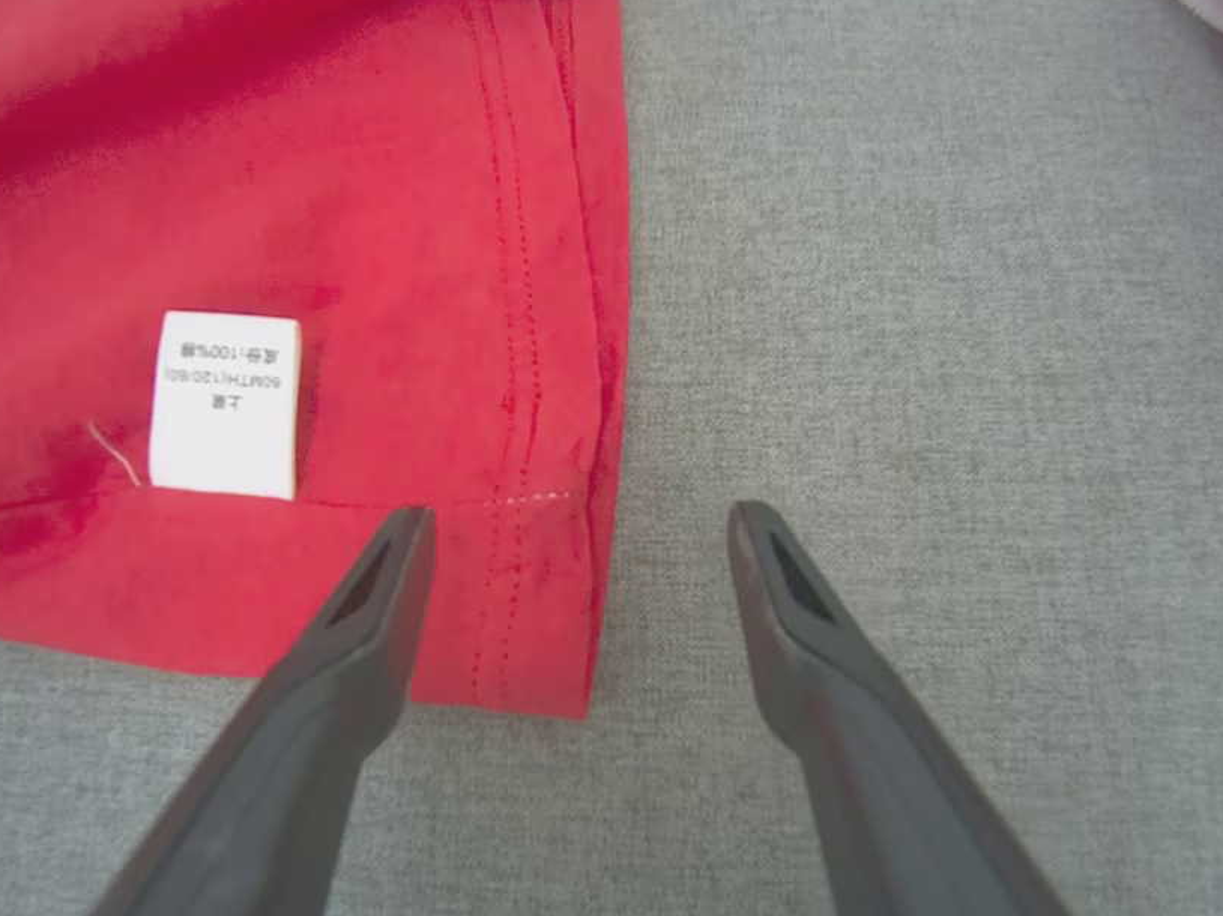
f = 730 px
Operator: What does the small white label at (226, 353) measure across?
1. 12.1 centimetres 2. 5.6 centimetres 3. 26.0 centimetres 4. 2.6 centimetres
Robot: 4. 2.6 centimetres
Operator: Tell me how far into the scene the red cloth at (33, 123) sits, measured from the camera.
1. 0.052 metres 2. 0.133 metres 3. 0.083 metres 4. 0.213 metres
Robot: 2. 0.133 metres
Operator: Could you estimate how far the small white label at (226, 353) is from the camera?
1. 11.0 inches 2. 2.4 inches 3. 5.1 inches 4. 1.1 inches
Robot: 3. 5.1 inches
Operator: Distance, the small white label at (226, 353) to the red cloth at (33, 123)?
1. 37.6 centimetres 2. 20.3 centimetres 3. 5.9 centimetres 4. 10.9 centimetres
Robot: 3. 5.9 centimetres
